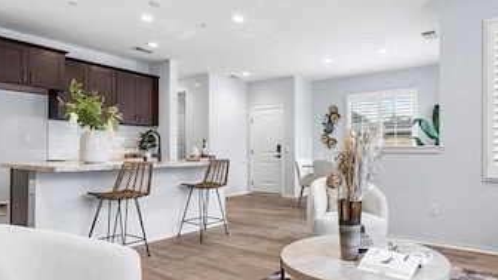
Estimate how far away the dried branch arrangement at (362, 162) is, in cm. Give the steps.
Edges: (369, 124), (349, 200)
Actual size ≈ 41.0 cm
Size in the image = √((369 − 349)² + (200 − 124)²) = 79 px
Focal length ≈ 360 px
Depth = focal length × actual size / size in the image = 360 × 41.0 / 79 = 186.8 cm
